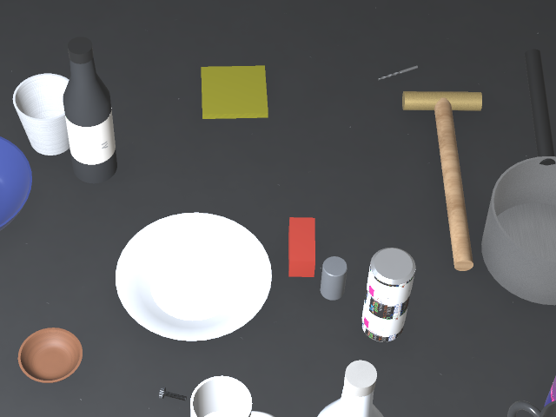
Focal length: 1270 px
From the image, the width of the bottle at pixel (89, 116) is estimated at 0.06 metres.
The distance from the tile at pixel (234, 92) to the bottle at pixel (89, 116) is 0.27 metres.
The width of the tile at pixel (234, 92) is 0.09 metres.
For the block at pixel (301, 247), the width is 0.03 metres.
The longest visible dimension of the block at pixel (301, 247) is 0.08 metres.
